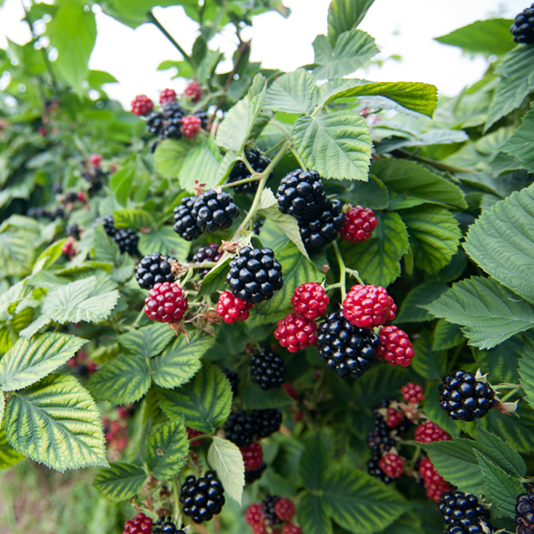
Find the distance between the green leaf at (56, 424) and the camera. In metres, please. Around 0.184m.
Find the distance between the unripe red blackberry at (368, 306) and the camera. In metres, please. Around 0.158m.
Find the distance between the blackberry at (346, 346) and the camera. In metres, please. Around 0.164m.
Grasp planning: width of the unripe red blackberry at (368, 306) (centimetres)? Around 2.0cm.
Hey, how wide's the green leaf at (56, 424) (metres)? Around 0.038m.
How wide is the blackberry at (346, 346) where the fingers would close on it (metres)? Around 0.021m.
